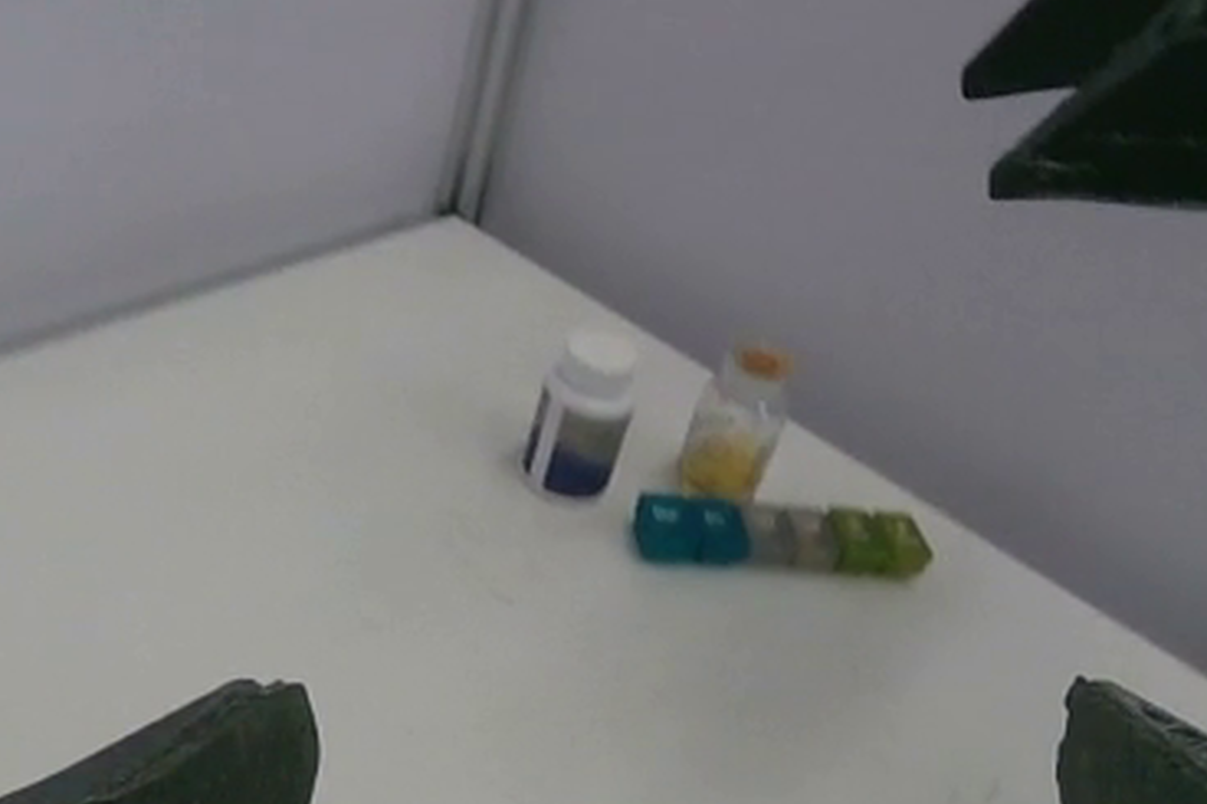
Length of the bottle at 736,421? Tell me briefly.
It's 0.088 m long.
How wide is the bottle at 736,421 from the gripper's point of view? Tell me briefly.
0.045 m or so.
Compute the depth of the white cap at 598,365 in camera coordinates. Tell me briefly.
The white cap at 598,365 sits about 0.670 m away.
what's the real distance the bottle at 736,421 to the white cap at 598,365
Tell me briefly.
It comes to 0.082 m.
